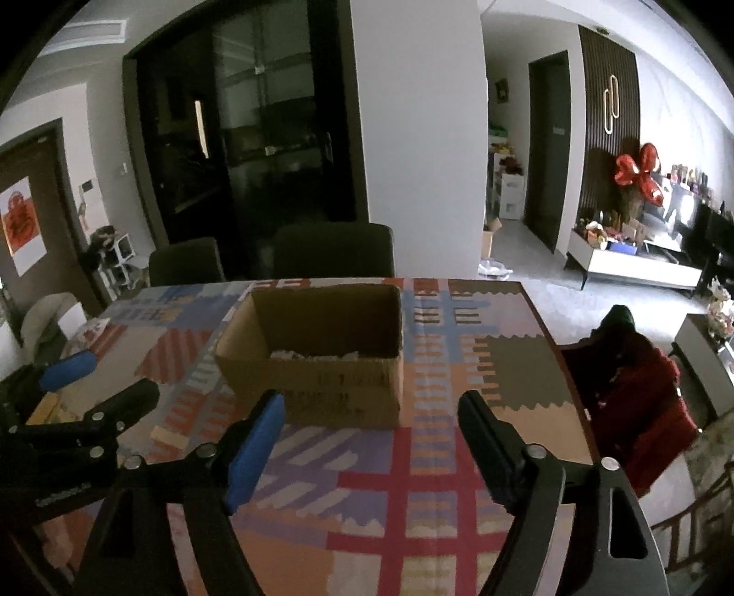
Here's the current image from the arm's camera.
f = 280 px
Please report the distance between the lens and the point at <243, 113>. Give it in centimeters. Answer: 113.3 cm.
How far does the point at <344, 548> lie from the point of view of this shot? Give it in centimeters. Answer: 24.5 cm.
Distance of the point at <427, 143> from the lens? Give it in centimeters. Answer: 112.3 cm.
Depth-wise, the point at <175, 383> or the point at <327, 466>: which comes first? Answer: The point at <327, 466>.
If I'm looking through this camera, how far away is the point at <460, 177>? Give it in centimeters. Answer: 121.0 cm.
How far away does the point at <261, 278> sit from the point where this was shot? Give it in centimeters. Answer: 181.4 cm.
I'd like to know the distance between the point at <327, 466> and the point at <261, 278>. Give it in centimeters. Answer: 169.4 cm.
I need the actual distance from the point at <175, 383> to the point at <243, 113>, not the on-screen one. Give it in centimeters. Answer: 144.4 cm.
